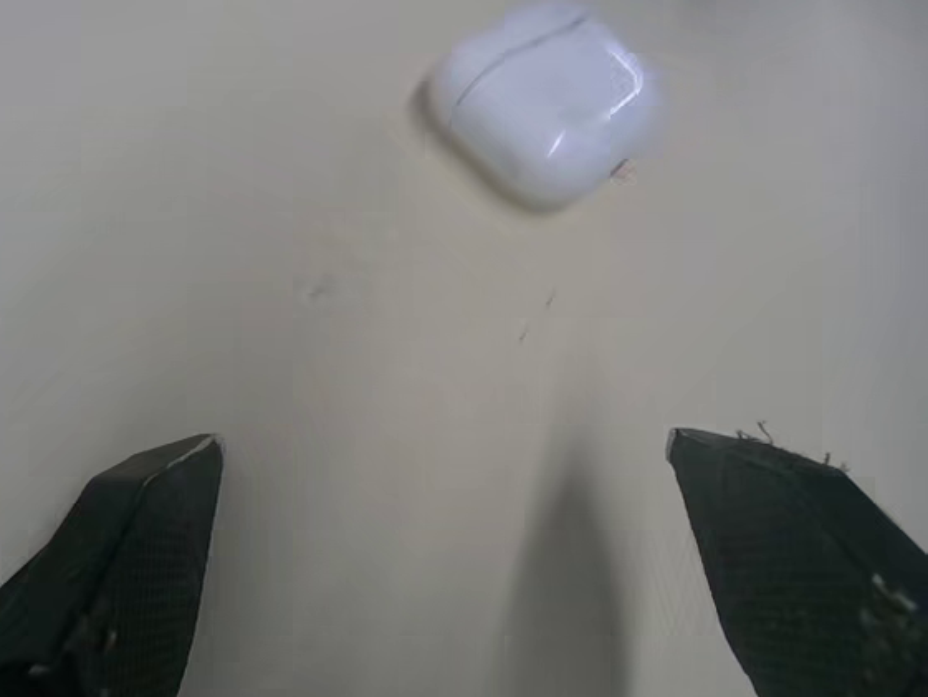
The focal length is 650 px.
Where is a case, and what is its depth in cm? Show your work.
Location: (538, 101)
Edges: (478, 34), (614, 171)
Apparent size = sqrt((614 - 478)**2 + (171 - 34)**2) = 193 px
Real size ~ 4.7 cm
Depth = focal length * real size / apparent size = 650 * 4.7 / 193 = 15.8 cm
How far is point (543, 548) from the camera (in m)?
0.12
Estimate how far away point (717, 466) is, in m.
0.09
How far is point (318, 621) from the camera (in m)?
0.10
